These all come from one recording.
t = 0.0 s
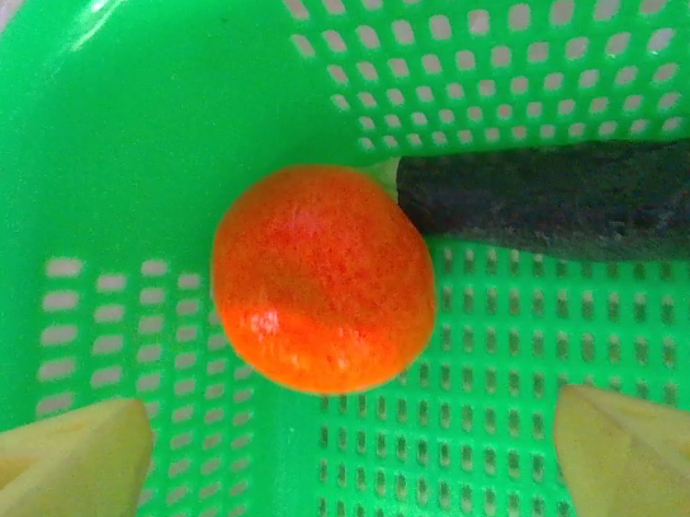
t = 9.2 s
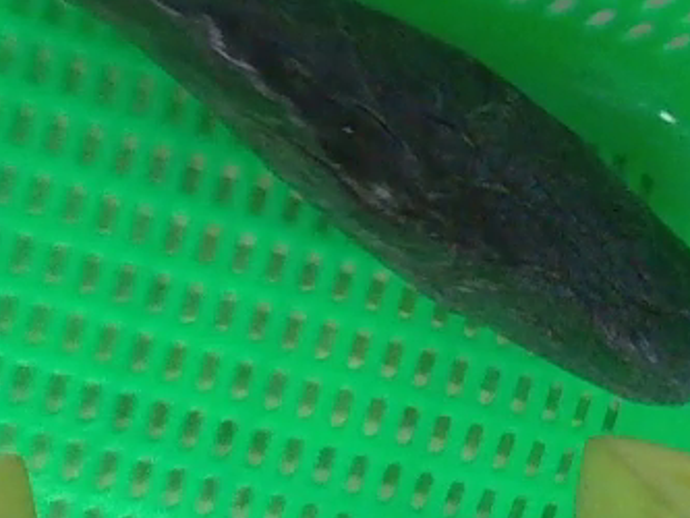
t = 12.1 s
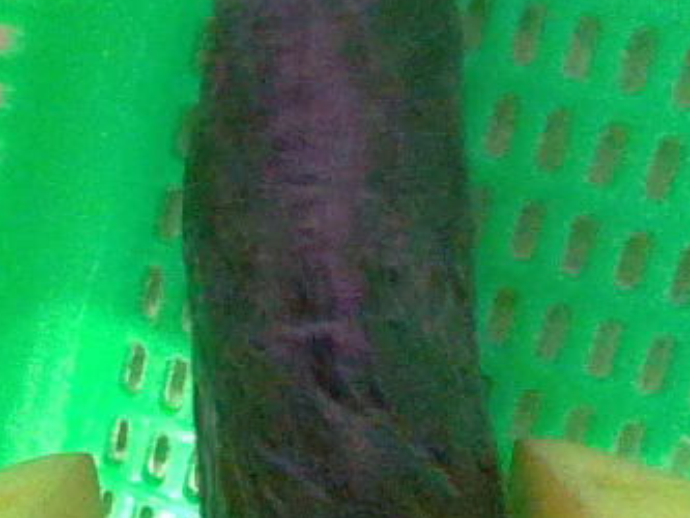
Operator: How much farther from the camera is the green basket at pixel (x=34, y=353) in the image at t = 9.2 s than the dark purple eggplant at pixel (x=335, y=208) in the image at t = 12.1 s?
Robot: 0.077 m
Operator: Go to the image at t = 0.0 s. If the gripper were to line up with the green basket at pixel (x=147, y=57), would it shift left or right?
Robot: Left
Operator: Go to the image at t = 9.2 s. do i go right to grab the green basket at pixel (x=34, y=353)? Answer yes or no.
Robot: No
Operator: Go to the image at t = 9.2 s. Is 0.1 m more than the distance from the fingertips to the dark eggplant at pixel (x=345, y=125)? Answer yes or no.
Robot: Yes
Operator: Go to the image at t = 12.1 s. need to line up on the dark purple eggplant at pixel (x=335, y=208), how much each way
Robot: 0.003 m to the right, 0.037 m up
